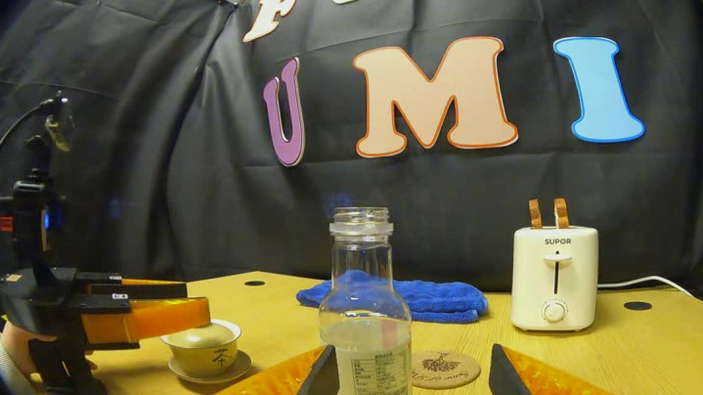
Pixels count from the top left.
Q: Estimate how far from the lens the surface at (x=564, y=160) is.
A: Around 51.1 cm.
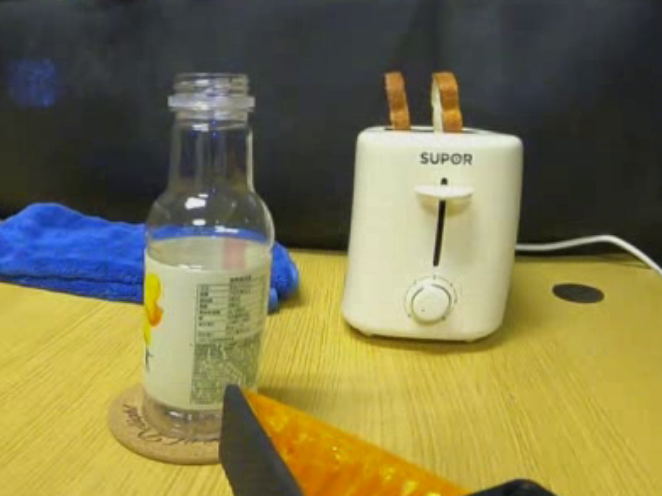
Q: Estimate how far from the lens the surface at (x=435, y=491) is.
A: Around 10.8 cm.
